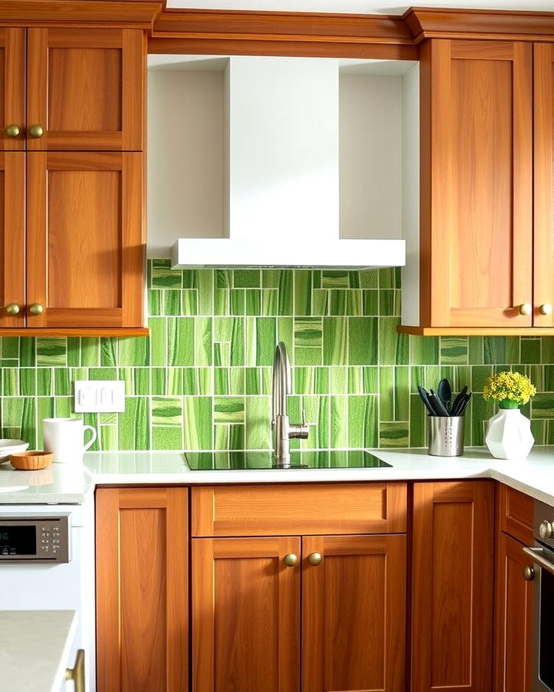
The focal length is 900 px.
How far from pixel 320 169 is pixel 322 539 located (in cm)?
125

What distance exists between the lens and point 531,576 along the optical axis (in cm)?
262

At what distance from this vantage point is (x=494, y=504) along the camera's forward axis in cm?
295

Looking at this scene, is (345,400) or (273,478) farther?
(345,400)

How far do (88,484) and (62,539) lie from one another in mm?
207

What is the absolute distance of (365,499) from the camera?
2.90 m

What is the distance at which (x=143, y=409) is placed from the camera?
3.32 m

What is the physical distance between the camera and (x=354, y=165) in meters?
3.38

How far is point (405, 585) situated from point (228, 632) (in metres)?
0.59

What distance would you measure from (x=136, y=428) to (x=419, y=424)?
41.9 inches

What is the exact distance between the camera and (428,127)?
3100 millimetres

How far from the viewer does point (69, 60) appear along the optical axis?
2.97m

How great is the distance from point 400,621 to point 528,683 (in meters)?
0.45

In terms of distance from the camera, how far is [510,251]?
3.11 meters

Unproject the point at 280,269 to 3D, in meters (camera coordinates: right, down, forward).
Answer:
(0.01, -0.28, 3.36)

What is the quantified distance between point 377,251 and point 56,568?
4.54 ft

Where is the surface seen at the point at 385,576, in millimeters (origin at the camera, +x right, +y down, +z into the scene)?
(353, 746, 2924)

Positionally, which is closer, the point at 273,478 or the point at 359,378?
the point at 273,478

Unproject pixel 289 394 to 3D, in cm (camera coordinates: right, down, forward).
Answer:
(4, 17, 317)

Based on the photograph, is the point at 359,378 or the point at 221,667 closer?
the point at 221,667

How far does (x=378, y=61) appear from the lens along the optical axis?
10.4 ft
